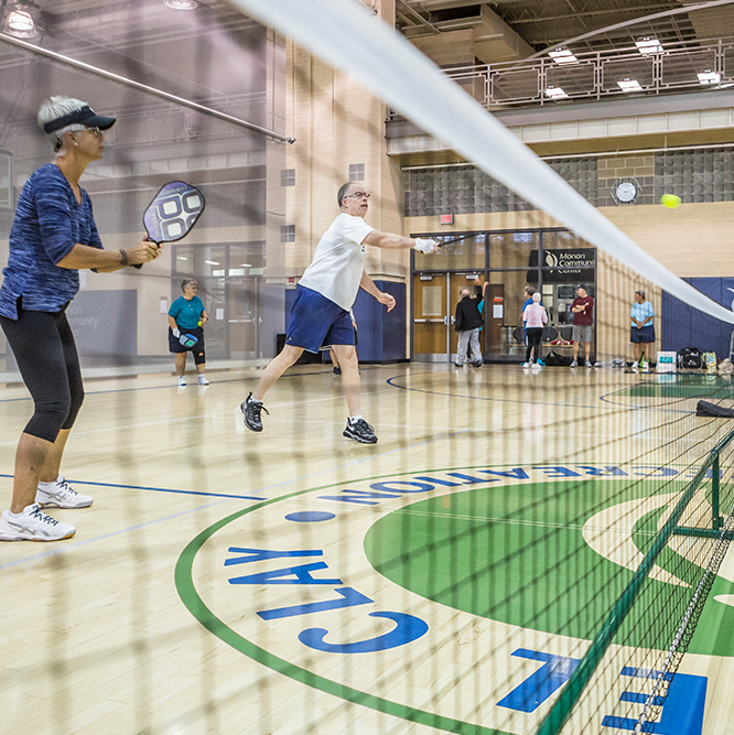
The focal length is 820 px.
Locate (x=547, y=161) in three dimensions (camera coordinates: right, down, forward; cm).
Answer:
(356, -408, 1625)

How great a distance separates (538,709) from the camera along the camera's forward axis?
1534mm

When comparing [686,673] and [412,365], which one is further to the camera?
[412,365]

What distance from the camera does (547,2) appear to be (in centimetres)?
1712

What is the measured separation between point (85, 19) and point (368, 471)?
10391 mm

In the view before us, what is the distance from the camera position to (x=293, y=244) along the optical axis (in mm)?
16484

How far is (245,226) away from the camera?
1566 centimetres

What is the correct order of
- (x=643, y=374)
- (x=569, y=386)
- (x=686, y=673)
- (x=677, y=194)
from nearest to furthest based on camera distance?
(x=686, y=673), (x=569, y=386), (x=643, y=374), (x=677, y=194)

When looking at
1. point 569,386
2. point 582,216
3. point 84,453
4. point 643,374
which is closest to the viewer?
point 582,216

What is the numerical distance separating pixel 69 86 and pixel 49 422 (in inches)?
416

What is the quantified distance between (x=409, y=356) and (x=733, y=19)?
9.33m

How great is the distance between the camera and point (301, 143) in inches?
479

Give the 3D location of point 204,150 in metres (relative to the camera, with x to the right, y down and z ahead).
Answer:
(-2.85, -3.81, 14.41)

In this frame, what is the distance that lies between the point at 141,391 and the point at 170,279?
5261 millimetres

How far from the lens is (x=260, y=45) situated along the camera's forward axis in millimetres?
14078

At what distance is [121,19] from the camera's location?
41.4 ft

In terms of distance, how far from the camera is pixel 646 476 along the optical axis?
3928mm

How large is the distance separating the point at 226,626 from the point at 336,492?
165 centimetres

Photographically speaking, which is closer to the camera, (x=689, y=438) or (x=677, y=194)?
(x=689, y=438)

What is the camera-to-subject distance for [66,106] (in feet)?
8.90

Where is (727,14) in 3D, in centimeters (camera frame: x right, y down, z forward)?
(698, -682, 1588)

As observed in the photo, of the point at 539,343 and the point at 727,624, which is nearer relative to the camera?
the point at 727,624

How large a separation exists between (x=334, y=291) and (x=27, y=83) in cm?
788
